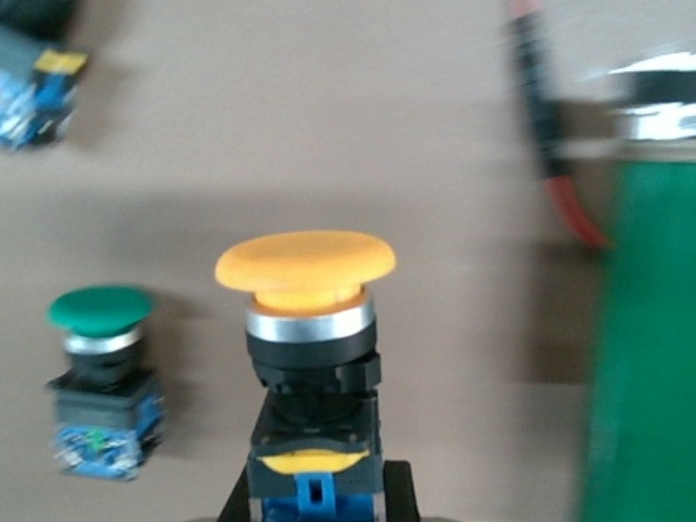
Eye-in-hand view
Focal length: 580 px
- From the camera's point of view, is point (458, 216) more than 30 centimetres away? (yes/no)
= No
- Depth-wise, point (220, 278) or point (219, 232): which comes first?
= point (220, 278)
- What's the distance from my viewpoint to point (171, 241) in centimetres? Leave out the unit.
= 24.9
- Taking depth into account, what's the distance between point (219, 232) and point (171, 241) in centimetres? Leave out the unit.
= 2.2
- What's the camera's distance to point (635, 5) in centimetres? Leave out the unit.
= 20.9
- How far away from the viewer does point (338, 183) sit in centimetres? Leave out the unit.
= 23.5
